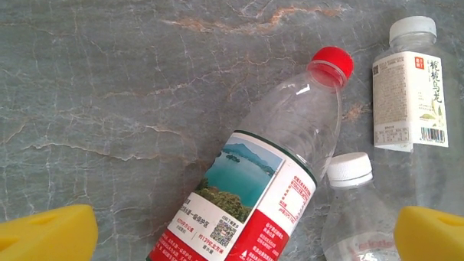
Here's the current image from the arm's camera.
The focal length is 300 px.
Query: What is the up/down distance the TCP must travel in the tool frame to align with the red-and-white label at pixel (223, 242)?
[A] down by 5.7cm [B] up by 5.7cm
Result: [A]
Query: Is the white cap at pixel (349, 169) inside 9.4cm of the manipulator's finger tips?
[A] Yes [B] No
Result: [B]
Query: Distance the end effector must still advance to come level with the red-and-white label at pixel (223, 242)?
[A] 8.3cm [B] 3.9cm
Result: [B]
Query: L/R offset to the red-and-white label at pixel (223, 242) from the tips?
Result: left by 1.1cm
